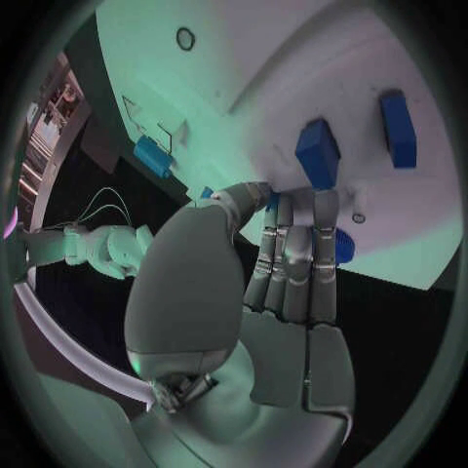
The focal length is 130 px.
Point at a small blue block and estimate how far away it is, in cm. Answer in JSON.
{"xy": [317, 153], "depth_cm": 4.3}
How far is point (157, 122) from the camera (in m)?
0.087
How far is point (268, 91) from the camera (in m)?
0.049
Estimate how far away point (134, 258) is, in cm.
23.2
